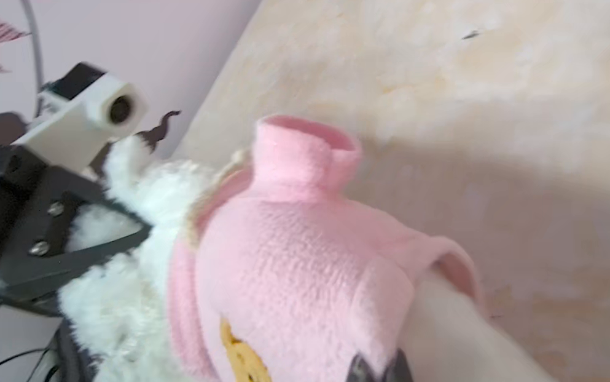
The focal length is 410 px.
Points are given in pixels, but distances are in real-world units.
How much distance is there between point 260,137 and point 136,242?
12.3 centimetres

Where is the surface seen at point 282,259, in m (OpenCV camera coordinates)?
(-0.005, 0.018, 0.128)

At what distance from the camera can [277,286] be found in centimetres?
12.5

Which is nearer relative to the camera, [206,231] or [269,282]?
[269,282]

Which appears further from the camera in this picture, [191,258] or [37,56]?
[37,56]

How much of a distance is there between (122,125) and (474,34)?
10.48 inches

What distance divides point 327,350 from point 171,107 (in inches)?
29.22

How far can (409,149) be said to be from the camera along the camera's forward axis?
0.990 ft

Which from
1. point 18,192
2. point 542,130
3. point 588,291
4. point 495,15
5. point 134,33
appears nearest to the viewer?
point 588,291

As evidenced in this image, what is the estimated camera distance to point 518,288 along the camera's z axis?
0.201 m

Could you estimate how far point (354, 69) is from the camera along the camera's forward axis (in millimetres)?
409

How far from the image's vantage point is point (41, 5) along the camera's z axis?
2.209 ft

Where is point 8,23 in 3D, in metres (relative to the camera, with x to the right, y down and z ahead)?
(-0.420, -0.232, 0.661)

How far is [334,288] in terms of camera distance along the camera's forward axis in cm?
11.0

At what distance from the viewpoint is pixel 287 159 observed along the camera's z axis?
15.4 cm

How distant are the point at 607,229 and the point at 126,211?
255mm

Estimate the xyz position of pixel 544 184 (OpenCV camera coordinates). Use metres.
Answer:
(0.131, -0.003, 0.208)

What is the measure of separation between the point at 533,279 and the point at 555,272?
0.011 metres

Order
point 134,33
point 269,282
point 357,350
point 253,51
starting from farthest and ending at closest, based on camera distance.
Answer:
point 134,33 > point 253,51 > point 269,282 > point 357,350

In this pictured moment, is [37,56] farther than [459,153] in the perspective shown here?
Yes

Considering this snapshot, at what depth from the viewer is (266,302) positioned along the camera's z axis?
0.127 metres

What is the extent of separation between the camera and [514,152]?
0.230 metres

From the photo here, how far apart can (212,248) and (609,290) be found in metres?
0.167
